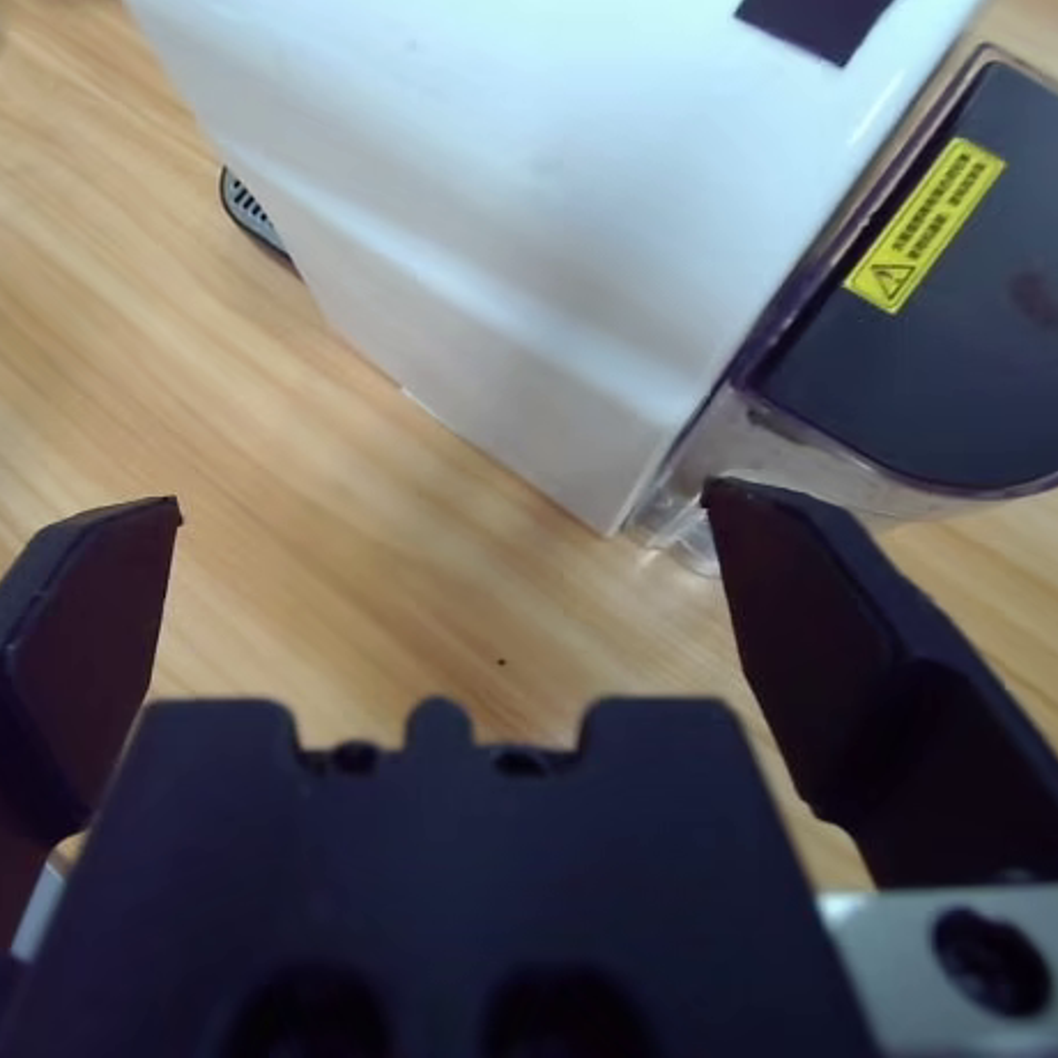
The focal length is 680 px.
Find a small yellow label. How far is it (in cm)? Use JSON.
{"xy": [964, 171], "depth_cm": 14.7}
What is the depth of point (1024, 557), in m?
0.285
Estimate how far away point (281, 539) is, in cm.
32.8
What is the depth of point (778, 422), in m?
0.146
